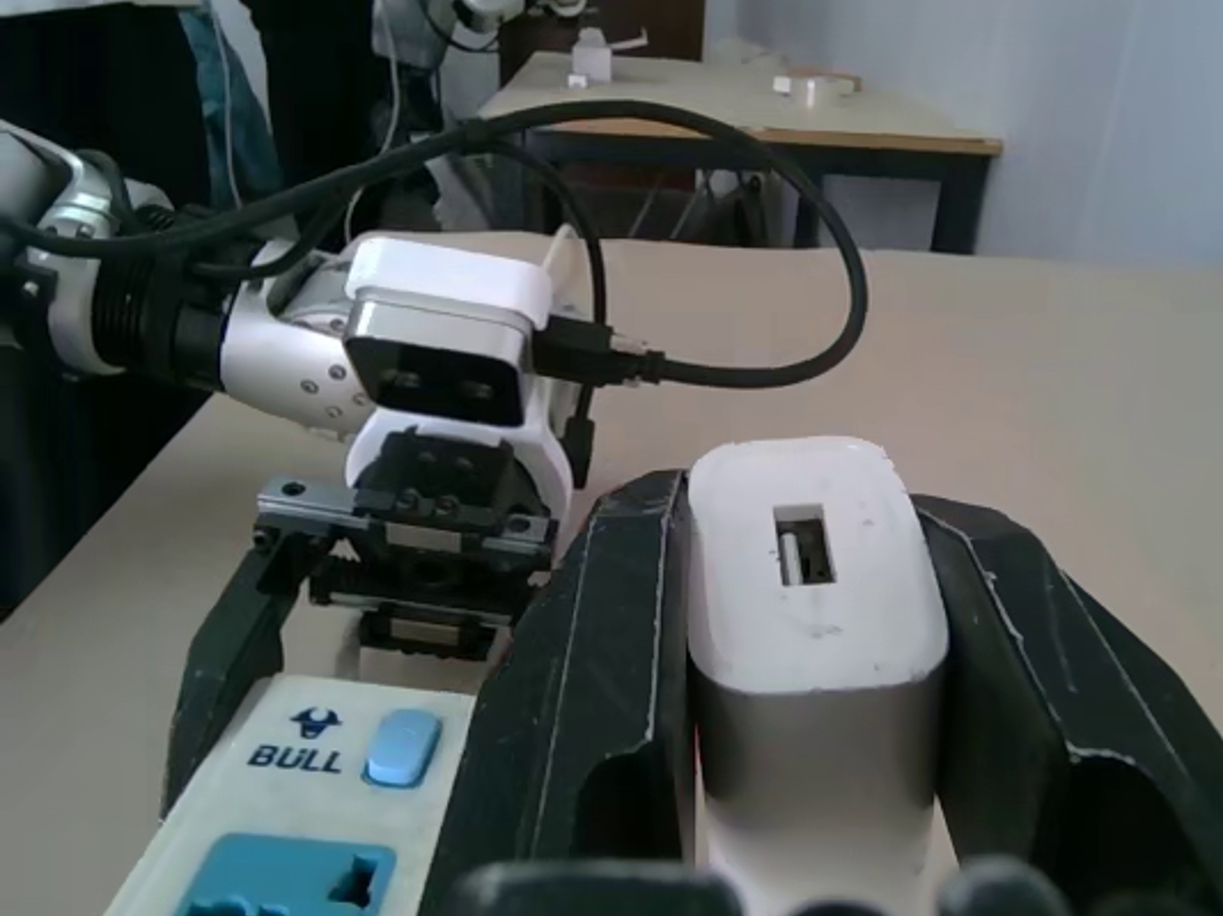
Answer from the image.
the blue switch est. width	13 mm
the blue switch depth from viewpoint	194 mm
